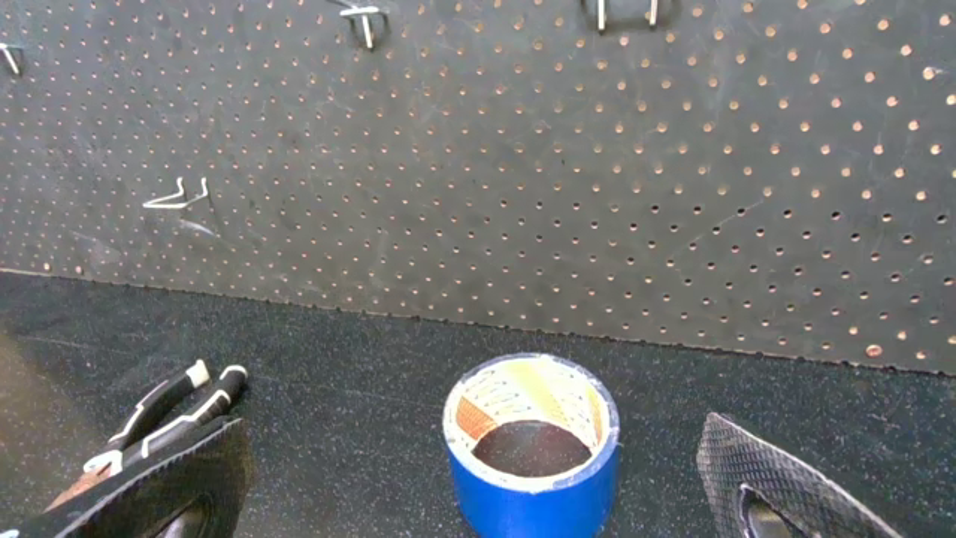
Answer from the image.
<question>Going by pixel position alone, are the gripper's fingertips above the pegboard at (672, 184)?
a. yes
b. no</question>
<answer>b</answer>
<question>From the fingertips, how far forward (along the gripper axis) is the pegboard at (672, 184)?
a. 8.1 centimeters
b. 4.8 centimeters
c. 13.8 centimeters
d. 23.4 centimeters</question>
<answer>d</answer>
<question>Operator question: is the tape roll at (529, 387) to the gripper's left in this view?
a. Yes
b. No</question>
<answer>b</answer>
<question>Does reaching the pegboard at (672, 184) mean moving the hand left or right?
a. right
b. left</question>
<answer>a</answer>
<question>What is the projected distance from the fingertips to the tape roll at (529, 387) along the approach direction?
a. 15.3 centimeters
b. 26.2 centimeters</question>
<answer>a</answer>
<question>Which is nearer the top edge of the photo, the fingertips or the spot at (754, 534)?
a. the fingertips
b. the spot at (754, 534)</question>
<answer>a</answer>
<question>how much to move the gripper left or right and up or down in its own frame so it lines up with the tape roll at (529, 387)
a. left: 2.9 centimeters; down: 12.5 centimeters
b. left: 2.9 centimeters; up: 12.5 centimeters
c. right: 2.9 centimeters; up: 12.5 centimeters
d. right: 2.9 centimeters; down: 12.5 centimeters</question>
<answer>d</answer>
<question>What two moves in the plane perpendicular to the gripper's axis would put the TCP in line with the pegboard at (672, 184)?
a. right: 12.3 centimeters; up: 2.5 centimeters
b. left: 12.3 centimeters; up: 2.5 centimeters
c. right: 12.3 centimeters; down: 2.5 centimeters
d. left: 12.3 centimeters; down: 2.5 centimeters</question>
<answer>c</answer>
